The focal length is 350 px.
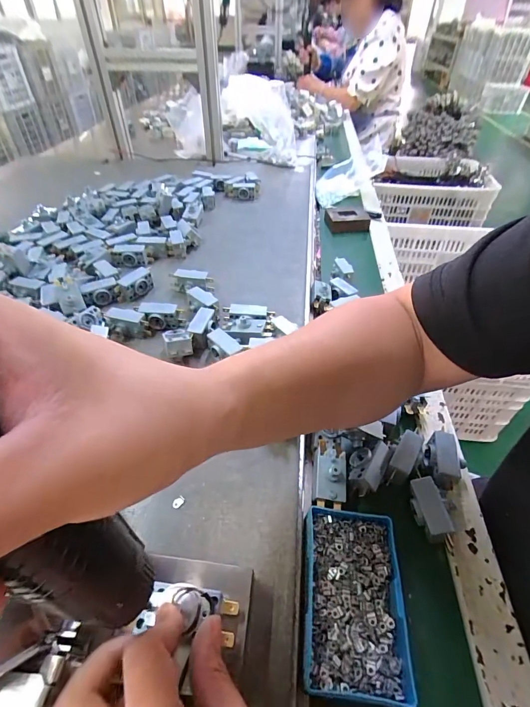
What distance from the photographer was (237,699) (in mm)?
164

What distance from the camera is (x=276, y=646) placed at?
227 millimetres

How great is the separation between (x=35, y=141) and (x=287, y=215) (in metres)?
2.185

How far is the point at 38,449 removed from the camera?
0.078m

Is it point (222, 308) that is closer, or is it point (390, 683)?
point (390, 683)

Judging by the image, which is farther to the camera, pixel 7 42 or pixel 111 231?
pixel 7 42

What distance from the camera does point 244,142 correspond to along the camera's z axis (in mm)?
1049

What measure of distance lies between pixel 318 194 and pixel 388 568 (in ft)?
2.542

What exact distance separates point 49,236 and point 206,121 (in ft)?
1.705

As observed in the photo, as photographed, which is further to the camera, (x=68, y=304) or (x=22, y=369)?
(x=68, y=304)

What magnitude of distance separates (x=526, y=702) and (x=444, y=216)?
1.434m

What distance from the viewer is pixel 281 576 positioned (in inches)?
10.10

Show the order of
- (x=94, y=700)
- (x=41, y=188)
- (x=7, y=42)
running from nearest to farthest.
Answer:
(x=94, y=700) → (x=41, y=188) → (x=7, y=42)

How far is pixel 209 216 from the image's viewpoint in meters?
0.671

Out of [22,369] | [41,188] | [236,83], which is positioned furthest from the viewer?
[236,83]

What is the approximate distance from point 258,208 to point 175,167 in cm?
37.5

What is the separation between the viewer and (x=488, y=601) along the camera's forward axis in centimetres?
27.1

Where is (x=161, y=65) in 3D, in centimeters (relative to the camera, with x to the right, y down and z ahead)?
(-22.7, -63.3, 76.5)

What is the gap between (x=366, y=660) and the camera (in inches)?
9.45

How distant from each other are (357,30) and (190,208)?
7.099ft

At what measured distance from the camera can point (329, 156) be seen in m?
1.002

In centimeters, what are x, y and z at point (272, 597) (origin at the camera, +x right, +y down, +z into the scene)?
(0.5, 17.3, 24.7)

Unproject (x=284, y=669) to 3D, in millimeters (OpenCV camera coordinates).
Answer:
(12, 200, 220)
